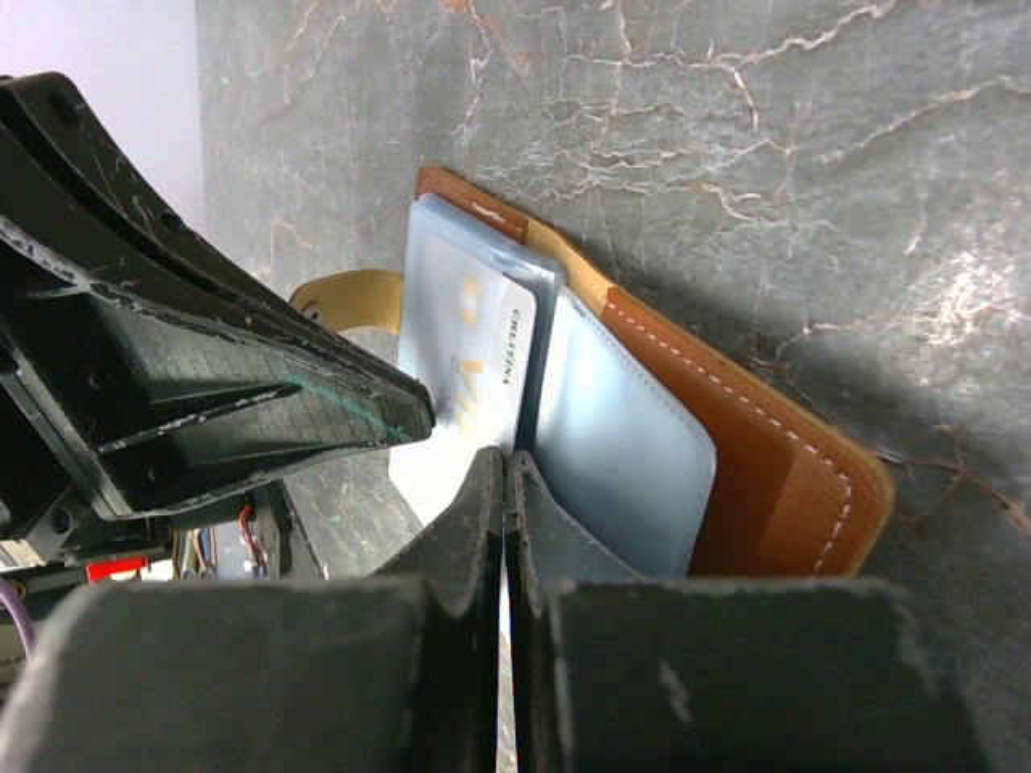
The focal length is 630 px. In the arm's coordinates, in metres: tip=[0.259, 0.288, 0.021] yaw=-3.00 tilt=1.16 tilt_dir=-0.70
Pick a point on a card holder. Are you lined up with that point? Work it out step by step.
Card holder: pixel (799, 503)
Going straight down, the gripper lands at: (546, 455)
Gap right in the picture ≈ 0.075 m
Gap up in the picture ≈ 0.009 m (as if seen from straight overhead; perspective puts the point's pixel below the landing spot)
Picture right, in the arm's axes = (cos(yaw), sin(yaw)) = (cos(-3.00), sin(-3.00)) = (-0.990, -0.141)
Picture up, in the arm's axes = (-sin(yaw), cos(yaw)) = (0.141, -0.990)
Move = gap right * picture right + gap up * picture up = 0.075 * (-0.990, -0.141) + 0.009 * (0.141, -0.990) = (-0.073, -0.019) m
Goal = tip + move = (0.259, 0.288) + (-0.073, -0.019) = (0.186, 0.269) m
Distance to move = sqrt((-0.073)^2 + (-0.019)^2) = 0.075 m
Lined up (within 0.02 m)? 0.075 >= 0.02, so no
